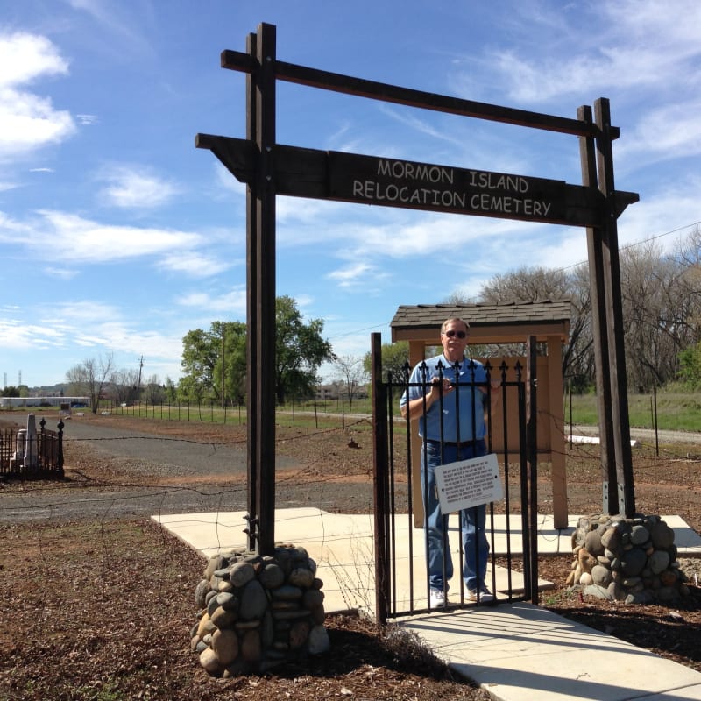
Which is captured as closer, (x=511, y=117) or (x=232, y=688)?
(x=232, y=688)

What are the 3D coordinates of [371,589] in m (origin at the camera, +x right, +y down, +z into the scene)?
(0.16, 1.79, 5.23)

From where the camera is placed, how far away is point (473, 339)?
25.9 feet

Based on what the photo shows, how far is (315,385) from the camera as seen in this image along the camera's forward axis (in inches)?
3083

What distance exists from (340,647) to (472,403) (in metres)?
1.69

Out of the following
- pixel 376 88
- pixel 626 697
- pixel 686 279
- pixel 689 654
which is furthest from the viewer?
pixel 686 279

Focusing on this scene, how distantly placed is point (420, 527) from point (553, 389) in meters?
2.10

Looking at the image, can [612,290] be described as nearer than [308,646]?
No

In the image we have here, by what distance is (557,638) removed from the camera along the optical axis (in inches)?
164

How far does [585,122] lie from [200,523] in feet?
19.2

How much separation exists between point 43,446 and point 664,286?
42232 mm

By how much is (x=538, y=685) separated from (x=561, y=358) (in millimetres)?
4904

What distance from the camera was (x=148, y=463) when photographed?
772 inches

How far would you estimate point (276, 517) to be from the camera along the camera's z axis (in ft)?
29.1

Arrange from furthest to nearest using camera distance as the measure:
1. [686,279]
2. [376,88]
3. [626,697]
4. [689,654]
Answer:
1. [686,279]
2. [376,88]
3. [689,654]
4. [626,697]

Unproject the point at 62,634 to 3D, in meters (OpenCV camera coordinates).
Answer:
(-1.81, 1.79, 4.39)

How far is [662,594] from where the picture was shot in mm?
4957

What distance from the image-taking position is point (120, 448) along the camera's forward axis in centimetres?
2545

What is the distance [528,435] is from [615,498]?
1.20 meters

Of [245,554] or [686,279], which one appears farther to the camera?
[686,279]

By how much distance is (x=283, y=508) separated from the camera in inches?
399

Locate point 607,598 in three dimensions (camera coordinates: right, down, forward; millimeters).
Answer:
(1849, 1779, 5027)

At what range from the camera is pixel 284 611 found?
12.9ft
